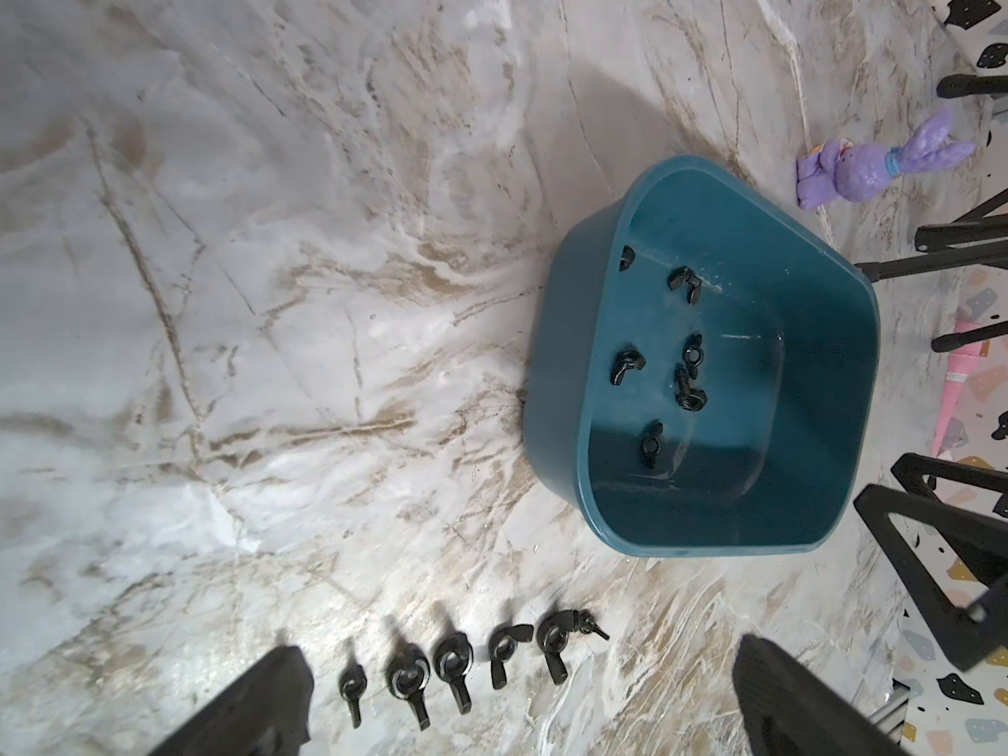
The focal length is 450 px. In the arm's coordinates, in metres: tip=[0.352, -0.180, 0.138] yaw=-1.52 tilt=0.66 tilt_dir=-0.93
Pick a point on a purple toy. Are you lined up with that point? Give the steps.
Purple toy: at (858, 172)
Spot straight below the gripper: (372, 506)
Offset right in the image ≈ 0.308 m
Offset up in the image ≈ 0.173 m
Image right, in the arm's axes = (cos(yaw), sin(yaw)) = (cos(-1.52), sin(-1.52)) = (0.051, -0.999)
Image up, in the arm's axes = (-sin(yaw), cos(yaw)) = (0.999, 0.051)
Move = offset right × image right + offset up × image up = 0.308 × (0.051, -0.999) + 0.173 × (0.999, 0.051) = (0.189, -0.299) m
Target = tip + move = (0.352, -0.180) + (0.189, -0.299) = (0.541, -0.479) m
Distance to move = √(0.189² + (-0.299)²) = 0.354 m
Lined up (within 0.02 m)? 0.354 ≥ 0.02, so no
